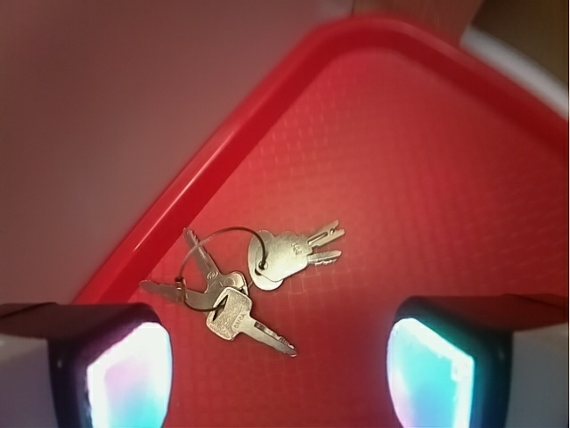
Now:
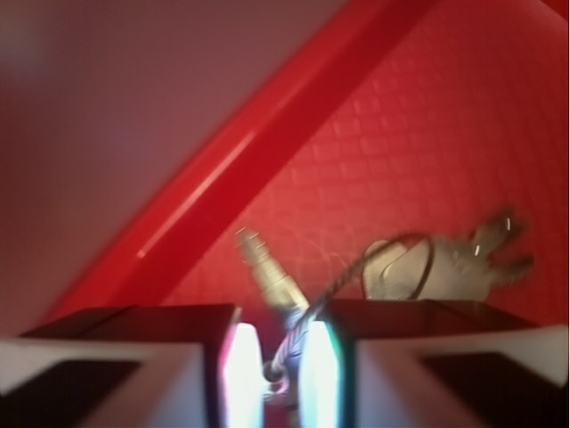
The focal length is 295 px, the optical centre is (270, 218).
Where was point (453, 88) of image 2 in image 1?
[330, 123]
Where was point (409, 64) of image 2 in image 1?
[305, 108]
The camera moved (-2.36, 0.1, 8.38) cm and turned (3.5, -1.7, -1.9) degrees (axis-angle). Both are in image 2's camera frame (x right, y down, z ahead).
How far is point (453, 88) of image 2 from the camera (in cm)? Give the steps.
Match in image 1: (330, 123)
Lens distortion: too large to triangulate
Estimated depth ≈ 10.6 cm
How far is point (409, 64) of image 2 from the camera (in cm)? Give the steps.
Match in image 1: (305, 108)
Lens distortion: too large to triangulate
Estimated depth ≈ 11.1 cm
